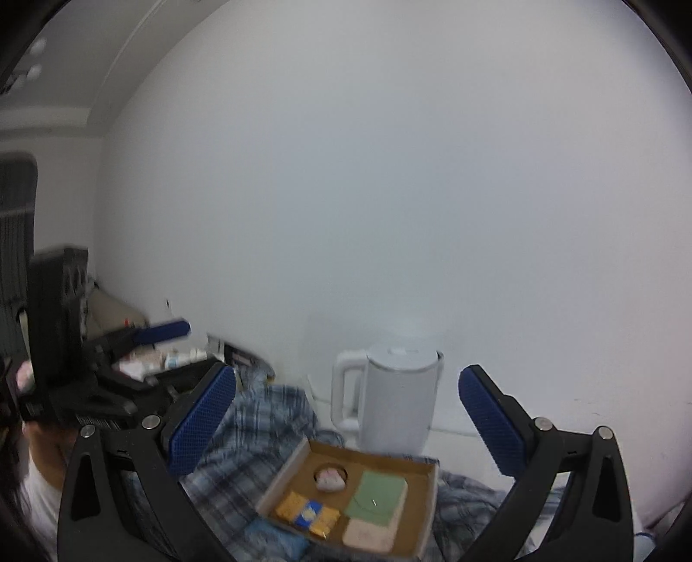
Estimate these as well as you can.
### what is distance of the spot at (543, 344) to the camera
409 millimeters

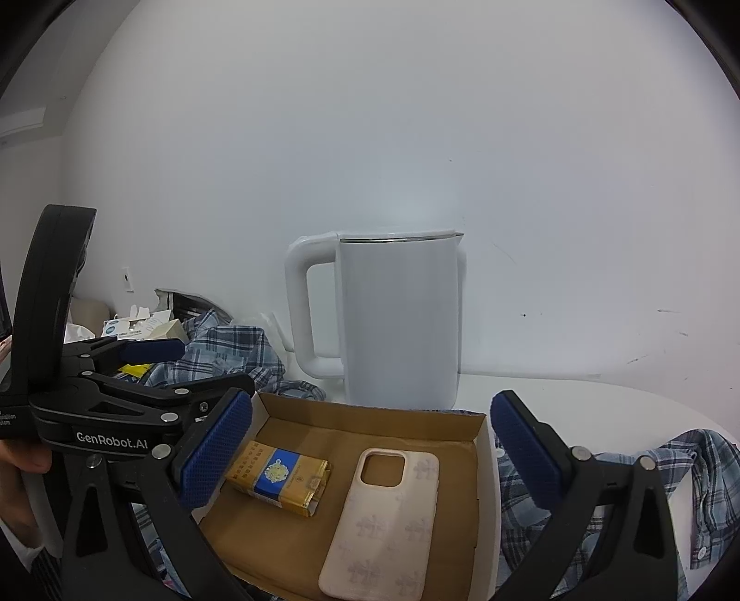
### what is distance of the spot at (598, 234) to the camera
274 millimeters

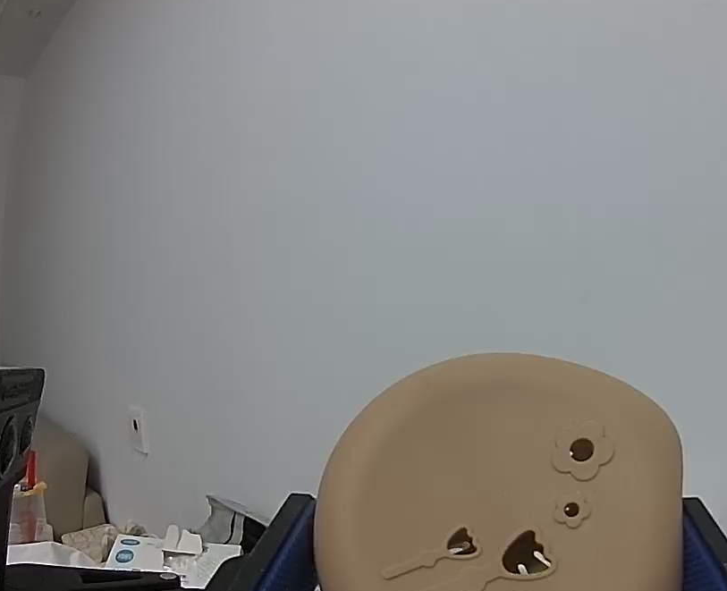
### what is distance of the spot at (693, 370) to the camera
375 millimeters

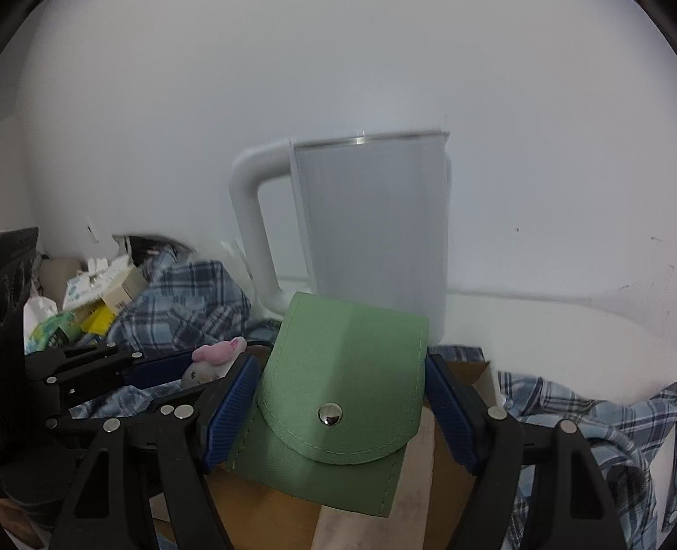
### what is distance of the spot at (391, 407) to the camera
101 millimeters

